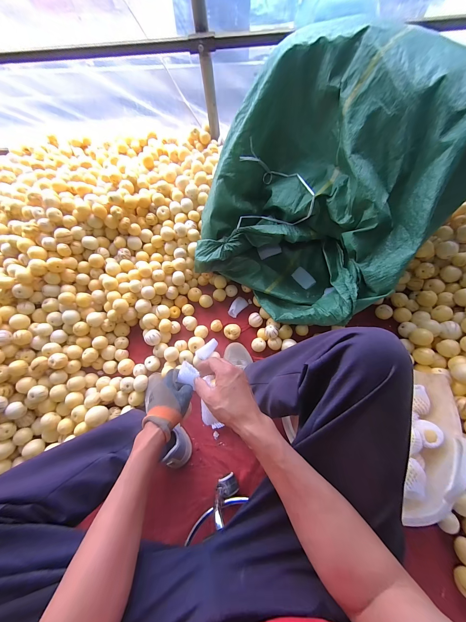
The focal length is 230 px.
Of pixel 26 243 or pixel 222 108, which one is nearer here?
pixel 26 243

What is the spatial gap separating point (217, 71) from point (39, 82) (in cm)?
85.8

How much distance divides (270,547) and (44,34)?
2523mm

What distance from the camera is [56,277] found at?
0.822m

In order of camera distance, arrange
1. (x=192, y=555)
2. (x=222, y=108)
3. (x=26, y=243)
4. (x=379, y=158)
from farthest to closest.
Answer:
1. (x=222, y=108)
2. (x=26, y=243)
3. (x=379, y=158)
4. (x=192, y=555)

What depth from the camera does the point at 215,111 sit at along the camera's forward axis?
1.085 m

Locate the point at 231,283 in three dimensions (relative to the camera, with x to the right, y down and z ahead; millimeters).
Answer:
(-6, -111, 916)

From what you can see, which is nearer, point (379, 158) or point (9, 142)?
point (379, 158)

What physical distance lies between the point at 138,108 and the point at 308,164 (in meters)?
0.988

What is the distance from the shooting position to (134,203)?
0.922 m

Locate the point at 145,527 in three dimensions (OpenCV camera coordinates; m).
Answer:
(-0.242, 0.598, 0.636)

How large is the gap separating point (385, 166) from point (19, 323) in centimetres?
123.6

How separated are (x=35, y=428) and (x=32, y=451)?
0.217ft

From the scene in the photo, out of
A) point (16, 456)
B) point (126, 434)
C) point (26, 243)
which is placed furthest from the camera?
point (26, 243)

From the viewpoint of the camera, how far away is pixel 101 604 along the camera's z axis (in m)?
0.270

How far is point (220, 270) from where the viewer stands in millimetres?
859

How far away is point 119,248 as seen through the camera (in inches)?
35.99

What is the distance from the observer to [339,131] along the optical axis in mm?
691

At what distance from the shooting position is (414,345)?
30.35 inches

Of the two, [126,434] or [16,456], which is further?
[16,456]

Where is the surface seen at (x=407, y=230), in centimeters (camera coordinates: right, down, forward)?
(49.9, -23.1, 65.7)

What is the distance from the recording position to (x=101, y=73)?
109.8cm

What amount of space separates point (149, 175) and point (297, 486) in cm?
116.9
